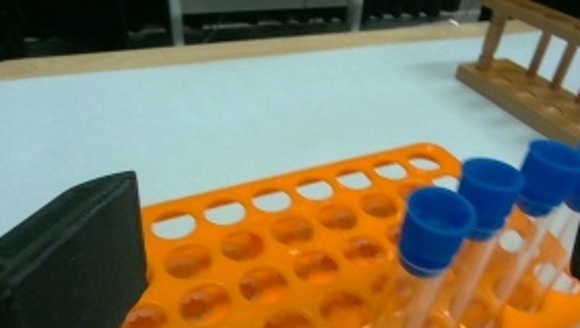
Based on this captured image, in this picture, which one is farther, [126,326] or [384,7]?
[384,7]

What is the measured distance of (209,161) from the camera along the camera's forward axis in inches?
12.46

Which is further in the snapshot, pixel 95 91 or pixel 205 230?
pixel 95 91

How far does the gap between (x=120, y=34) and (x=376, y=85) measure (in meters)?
1.446

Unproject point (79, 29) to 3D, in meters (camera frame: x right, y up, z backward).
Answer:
(-0.787, 0.503, -1.734)

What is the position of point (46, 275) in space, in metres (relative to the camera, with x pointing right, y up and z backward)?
(-0.033, -0.015, -0.063)

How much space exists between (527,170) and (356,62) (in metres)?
0.366

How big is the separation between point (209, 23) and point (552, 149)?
2230 mm

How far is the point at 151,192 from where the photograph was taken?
288mm

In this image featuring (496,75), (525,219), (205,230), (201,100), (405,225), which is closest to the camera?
(405,225)

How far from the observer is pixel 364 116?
38.0 cm

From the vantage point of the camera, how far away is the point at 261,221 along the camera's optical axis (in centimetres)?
19.6

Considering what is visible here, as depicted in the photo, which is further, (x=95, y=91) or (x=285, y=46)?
(x=285, y=46)

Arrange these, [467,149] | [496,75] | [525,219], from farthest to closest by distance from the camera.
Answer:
[496,75] > [467,149] > [525,219]

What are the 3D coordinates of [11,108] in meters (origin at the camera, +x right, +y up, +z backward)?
(-0.217, 0.043, -0.363)

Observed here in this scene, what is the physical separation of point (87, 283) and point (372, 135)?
30.3 cm

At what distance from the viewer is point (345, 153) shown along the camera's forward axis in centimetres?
33.4

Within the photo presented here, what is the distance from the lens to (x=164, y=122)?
0.356 metres

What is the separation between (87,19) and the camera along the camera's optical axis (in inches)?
66.21

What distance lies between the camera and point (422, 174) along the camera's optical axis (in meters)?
0.233

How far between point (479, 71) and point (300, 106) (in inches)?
7.46

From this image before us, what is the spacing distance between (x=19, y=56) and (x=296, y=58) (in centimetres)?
167.7

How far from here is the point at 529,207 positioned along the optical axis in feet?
0.420
